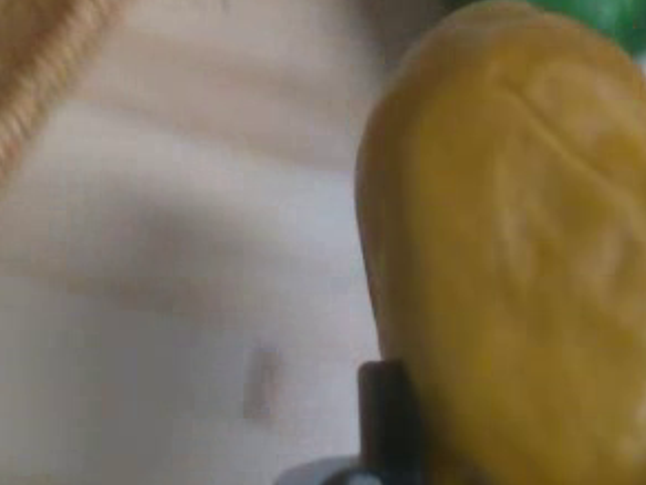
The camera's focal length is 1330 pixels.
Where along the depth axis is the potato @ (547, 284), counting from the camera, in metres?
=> 0.166 metres
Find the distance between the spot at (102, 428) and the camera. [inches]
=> 13.1 inches
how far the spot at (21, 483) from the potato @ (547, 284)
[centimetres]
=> 20.0 centimetres
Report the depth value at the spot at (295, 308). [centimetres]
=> 34.3 centimetres
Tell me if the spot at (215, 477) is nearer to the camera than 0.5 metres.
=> Yep
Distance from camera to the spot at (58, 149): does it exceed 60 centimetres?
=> Nope
